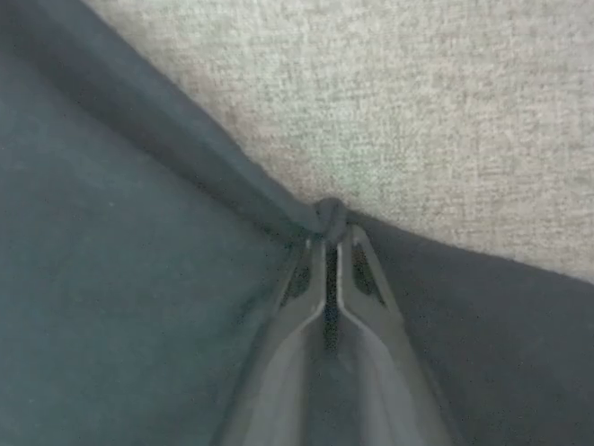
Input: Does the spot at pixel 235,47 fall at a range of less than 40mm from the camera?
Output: no
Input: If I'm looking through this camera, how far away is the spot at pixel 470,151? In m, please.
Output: The camera sees the spot at pixel 470,151 at a depth of 0.088m.
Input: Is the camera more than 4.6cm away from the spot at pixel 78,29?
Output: yes
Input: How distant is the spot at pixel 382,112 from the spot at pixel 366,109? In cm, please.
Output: The straight-line distance between the spot at pixel 366,109 and the spot at pixel 382,112 is 0.3cm.
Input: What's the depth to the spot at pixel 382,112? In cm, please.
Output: The camera sees the spot at pixel 382,112 at a depth of 8.9cm.
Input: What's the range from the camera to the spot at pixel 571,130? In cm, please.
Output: From the viewpoint of this photo, the spot at pixel 571,130 is 8.5cm away.
